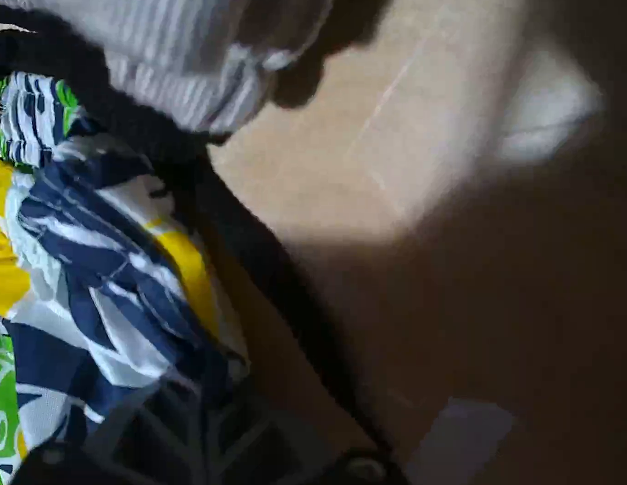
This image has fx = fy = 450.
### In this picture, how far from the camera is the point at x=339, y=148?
7.9 cm

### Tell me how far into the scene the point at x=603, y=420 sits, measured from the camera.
6.8 cm

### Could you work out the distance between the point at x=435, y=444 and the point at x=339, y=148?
5.7 cm

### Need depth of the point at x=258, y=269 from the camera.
9.4 cm

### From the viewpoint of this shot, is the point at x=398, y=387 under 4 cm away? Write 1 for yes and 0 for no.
0

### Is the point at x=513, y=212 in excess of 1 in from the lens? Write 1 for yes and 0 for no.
1

